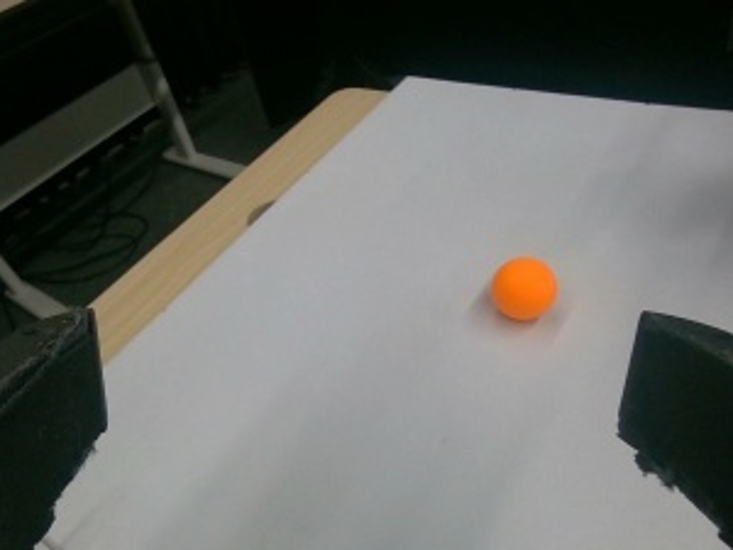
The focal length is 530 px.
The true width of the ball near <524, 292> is 41mm.
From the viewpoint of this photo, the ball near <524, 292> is 328mm away.
